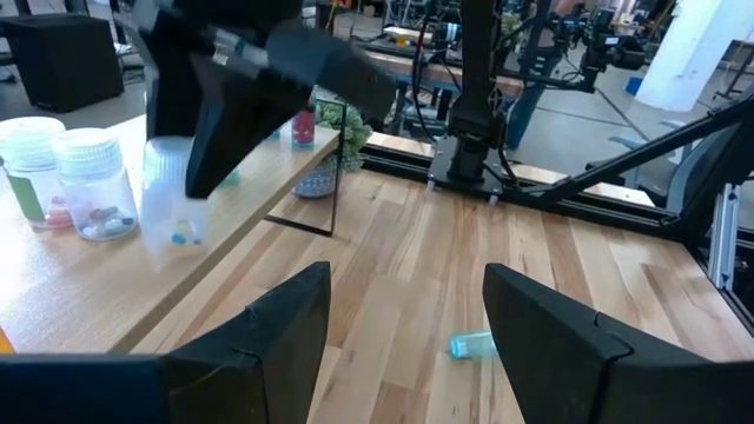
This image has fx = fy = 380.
If the camera wanted to lean toward the white cap at column 85, row 147, which way would it lean, right or left?
left

To push the bottle at column 92, row 174 off the nearer of the photo's left and right edges, which side of it do I poke, left or right?
right

